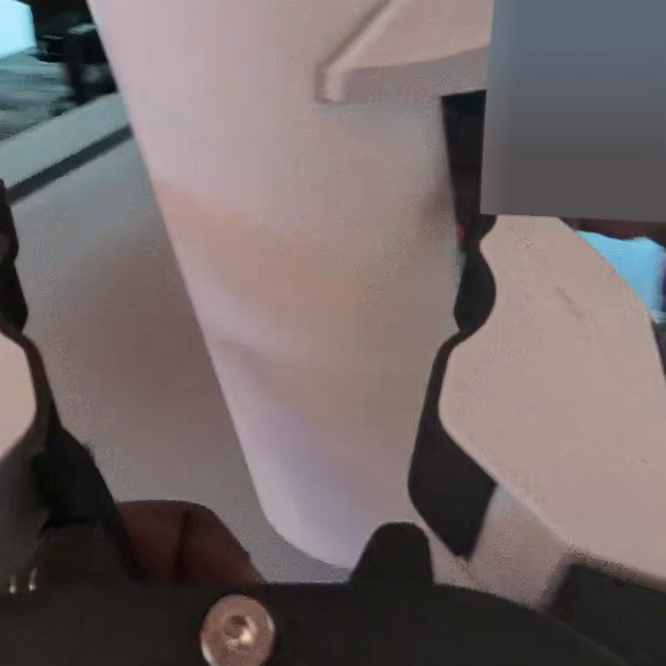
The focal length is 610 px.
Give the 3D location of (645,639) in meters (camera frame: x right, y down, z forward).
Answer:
(0.026, 0.025, 0.063)

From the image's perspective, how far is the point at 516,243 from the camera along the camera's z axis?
0.105 meters

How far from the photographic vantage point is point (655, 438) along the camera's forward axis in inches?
3.11

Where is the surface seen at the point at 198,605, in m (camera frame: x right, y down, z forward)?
(-0.012, 0.022, 0.056)

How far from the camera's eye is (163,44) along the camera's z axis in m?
0.100

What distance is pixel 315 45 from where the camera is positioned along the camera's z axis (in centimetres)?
10.0

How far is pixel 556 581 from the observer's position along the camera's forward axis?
0.228 feet

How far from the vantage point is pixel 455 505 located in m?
0.078

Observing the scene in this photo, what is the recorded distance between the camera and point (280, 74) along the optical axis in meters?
0.102

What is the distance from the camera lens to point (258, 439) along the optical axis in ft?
0.546

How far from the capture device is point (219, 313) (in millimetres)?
142
